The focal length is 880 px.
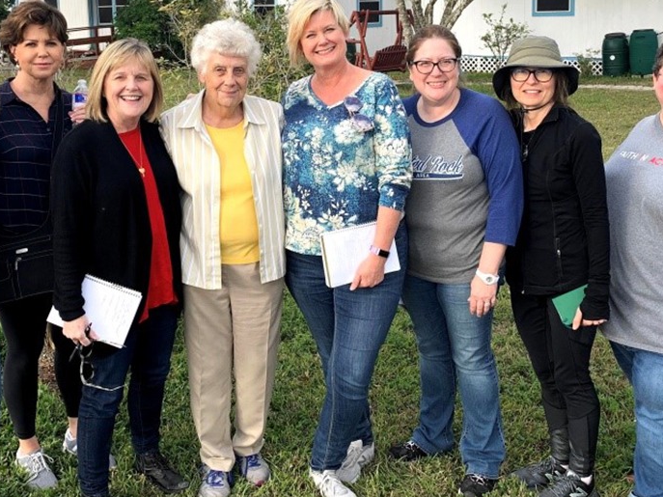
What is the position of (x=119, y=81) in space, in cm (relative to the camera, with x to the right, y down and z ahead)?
(-73, -57, 300)

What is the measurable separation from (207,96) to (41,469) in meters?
1.74

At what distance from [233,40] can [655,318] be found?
176cm

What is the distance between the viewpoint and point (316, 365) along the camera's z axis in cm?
497

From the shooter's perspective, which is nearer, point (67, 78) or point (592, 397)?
point (592, 397)

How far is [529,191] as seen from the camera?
10.4 ft

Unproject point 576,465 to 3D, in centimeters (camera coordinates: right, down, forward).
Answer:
(96, 85, 347)

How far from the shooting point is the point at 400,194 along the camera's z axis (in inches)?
122

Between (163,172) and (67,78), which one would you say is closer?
(163,172)

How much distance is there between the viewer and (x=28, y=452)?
372cm

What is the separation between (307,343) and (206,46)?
8.42 feet

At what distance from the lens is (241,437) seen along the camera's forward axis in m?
3.73

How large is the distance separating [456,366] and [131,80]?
167 centimetres

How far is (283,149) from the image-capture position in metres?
3.24

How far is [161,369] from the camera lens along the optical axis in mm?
3552

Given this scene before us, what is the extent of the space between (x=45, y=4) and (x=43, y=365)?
86.6 inches

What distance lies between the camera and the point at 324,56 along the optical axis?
312cm

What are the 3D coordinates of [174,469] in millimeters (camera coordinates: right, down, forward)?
(-677, 950, 3755)

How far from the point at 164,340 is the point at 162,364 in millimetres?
137

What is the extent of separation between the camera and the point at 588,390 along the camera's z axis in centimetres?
337
